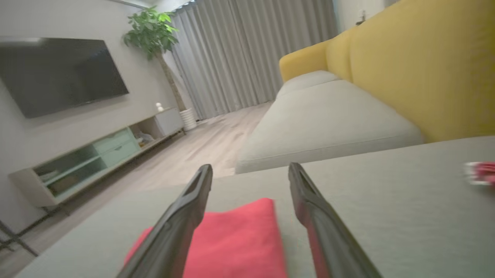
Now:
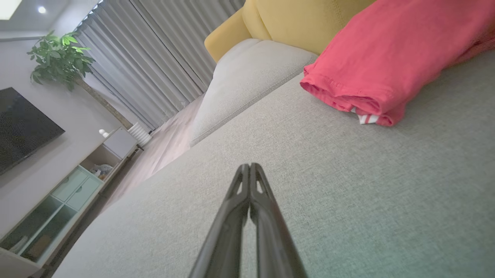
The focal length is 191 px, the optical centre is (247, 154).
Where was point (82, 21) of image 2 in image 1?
[183, 5]
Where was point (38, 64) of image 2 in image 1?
[132, 29]
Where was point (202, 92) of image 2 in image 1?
[257, 103]
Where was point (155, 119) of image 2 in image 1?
[206, 110]
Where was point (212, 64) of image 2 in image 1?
[278, 81]
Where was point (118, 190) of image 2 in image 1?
[149, 162]
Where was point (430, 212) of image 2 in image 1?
out of view
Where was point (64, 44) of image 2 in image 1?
[159, 20]
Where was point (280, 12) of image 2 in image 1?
[380, 62]
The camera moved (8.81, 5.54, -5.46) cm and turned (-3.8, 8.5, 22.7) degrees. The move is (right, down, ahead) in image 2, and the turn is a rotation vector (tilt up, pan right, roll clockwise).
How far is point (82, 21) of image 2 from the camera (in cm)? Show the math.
Same point in image 1: (183, 5)
Lens distortion: too large to triangulate
Estimated depth ~ 286.9 cm
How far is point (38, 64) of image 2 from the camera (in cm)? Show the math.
Same point in image 1: (132, 29)
Lens distortion: too large to triangulate
Estimated depth ~ 237.2 cm
